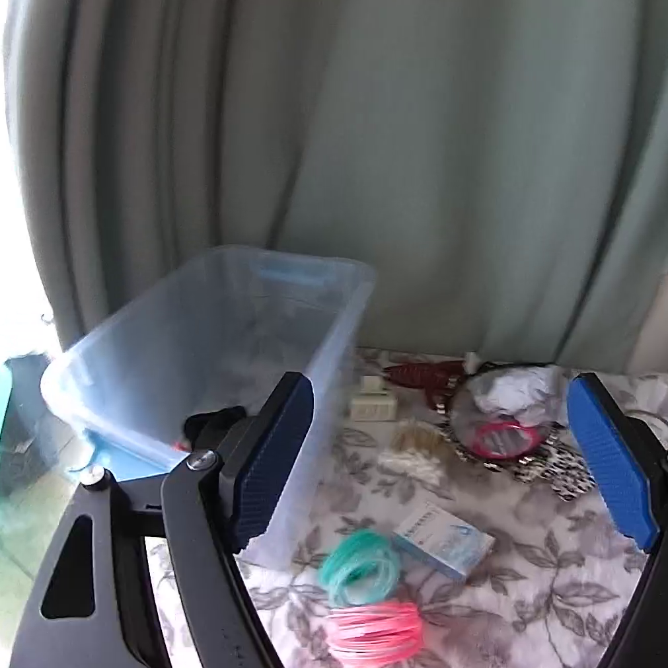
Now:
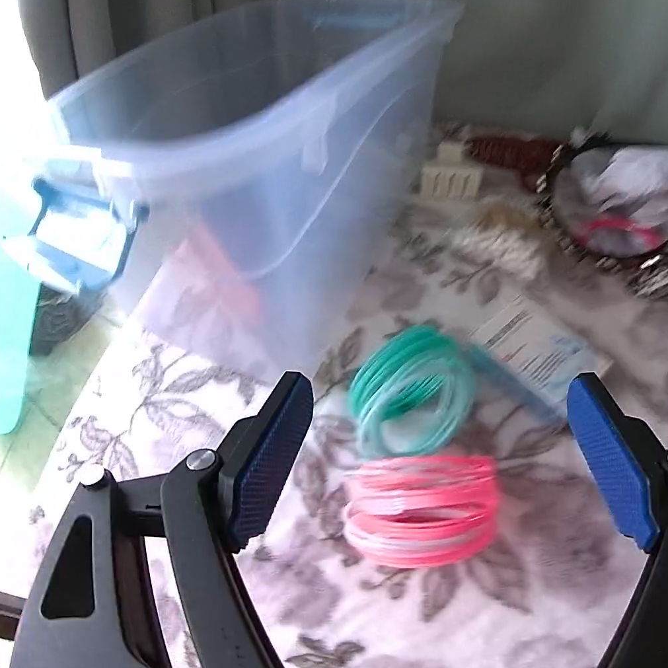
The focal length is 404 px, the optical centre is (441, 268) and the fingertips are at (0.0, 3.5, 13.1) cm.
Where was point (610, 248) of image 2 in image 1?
[502, 443]
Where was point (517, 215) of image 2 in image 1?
[424, 435]
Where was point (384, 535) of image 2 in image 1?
[355, 648]
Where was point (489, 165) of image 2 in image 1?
[403, 387]
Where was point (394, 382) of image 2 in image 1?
[348, 563]
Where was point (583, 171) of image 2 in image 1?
[476, 390]
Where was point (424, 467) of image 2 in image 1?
[374, 610]
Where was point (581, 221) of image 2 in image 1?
[477, 428]
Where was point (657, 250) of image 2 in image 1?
[534, 447]
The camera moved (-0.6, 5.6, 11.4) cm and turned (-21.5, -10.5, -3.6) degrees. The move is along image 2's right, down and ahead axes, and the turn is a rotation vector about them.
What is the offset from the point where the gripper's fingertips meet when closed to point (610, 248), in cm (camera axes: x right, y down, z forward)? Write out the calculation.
In image 1: (502, 443)
Lens distortion: too large to triangulate
Depth ~ 27.4 cm
Right of the camera ~ 12.3 cm
Down from the camera ~ -1.5 cm
Offset = (right, down, depth) - fingertips = (12.3, -1.5, 27.4) - (0.0, 3.5, 13.1) = (12.3, -5.0, 14.3) cm
Would the fingertips close on that exact spot? no
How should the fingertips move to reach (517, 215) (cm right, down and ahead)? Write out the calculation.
In image 1: (424, 435)
Lens distortion: too large to triangulate
Depth ~ 29.8 cm
Right of the camera = (x - centre x) * depth / focal length = (517 - 441) * 29.8 / 404 = 5.6 cm
Down from the camera = (y - centre y) * depth / focal length = (215 - 268) * 29.8 / 404 = -3.9 cm
Offset = (right, down, depth) - fingertips = (5.6, -3.9, 29.8) - (0.0, 3.5, 13.1) = (5.6, -7.4, 16.7) cm
Would the fingertips close on that exact spot? no
